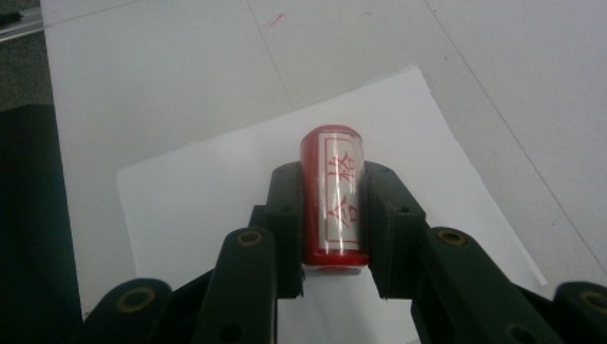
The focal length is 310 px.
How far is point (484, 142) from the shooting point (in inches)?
5.64

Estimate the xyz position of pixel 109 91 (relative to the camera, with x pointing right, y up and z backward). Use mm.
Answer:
(-95, 39, -151)

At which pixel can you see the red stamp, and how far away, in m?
[334, 194], 0.091 m

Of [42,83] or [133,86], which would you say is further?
[42,83]

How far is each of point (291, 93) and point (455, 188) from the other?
3.41 inches

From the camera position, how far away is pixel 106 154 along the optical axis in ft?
0.462

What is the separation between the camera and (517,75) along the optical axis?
15.5 centimetres

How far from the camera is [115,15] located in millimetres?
166

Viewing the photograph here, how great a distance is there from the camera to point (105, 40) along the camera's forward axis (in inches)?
6.32

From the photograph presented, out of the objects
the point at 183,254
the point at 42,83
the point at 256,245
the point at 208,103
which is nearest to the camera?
the point at 256,245

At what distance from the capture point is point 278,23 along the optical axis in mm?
166

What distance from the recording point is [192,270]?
0.408 ft

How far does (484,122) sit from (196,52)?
5.74 inches

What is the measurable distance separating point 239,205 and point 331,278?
0.157ft

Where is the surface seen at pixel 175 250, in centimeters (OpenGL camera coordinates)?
(-5.2, -3.2, -12.7)

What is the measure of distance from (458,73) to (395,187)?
10.2cm

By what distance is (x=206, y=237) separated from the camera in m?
0.128

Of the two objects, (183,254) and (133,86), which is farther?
(133,86)
